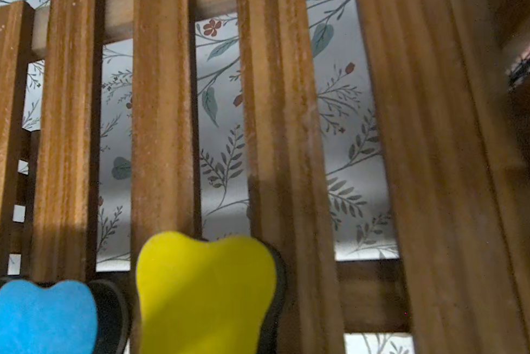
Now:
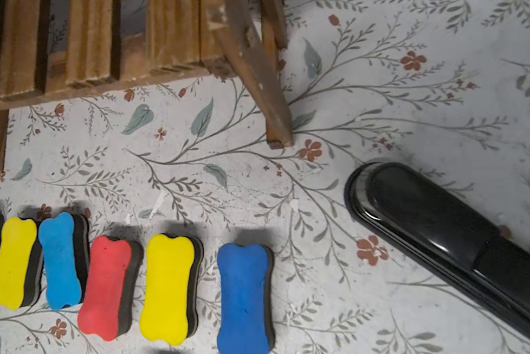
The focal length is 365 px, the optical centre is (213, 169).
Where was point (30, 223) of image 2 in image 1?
out of view
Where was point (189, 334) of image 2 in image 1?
out of view
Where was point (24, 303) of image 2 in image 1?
out of view
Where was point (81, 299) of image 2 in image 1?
out of view
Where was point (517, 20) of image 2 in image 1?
out of view
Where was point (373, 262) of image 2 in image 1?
out of view
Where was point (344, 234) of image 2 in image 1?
out of view
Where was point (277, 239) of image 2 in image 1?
out of view
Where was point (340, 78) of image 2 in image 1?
out of view
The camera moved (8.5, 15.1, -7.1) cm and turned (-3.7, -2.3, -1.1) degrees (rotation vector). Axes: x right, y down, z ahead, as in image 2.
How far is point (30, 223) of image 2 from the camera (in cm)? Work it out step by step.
Match in image 1: out of view, so can't triangulate
Depth by eye ≈ 31.9 cm
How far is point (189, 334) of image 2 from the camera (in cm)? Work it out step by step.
Match in image 1: out of view, so can't triangulate
Depth by eye ≈ 26.1 cm
